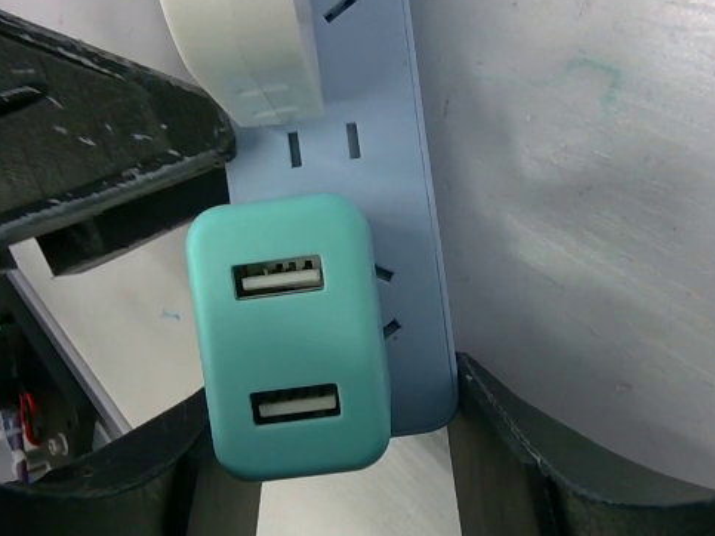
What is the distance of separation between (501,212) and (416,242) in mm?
27

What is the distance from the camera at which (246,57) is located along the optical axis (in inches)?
3.74

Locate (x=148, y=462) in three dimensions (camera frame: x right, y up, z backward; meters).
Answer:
(-0.028, -0.027, -0.078)

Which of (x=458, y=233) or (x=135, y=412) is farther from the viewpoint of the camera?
(x=135, y=412)

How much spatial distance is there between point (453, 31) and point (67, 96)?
8.8 centimetres

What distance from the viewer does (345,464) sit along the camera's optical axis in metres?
0.092

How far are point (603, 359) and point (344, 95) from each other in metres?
0.080

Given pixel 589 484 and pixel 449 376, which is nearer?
pixel 589 484

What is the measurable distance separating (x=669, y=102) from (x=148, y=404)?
0.257 m

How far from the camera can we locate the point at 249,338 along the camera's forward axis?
9.0 centimetres

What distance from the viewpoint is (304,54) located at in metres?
0.097

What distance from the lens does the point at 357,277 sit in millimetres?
91

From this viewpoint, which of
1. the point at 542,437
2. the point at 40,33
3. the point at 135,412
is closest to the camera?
the point at 542,437

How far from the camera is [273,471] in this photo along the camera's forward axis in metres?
0.091

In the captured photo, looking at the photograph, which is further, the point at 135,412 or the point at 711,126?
the point at 135,412

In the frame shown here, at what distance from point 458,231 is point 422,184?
0.091ft

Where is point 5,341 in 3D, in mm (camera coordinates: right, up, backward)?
(-220, -46, -362)

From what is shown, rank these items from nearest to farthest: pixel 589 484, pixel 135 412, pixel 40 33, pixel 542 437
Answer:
pixel 589 484, pixel 542 437, pixel 40 33, pixel 135 412

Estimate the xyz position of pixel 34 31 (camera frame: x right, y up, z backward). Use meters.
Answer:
(-0.062, 0.046, -0.114)

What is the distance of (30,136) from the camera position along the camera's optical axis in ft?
0.373

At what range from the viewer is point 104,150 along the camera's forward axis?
11.6 cm

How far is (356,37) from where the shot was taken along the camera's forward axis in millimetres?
124

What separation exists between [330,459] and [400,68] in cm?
8.1
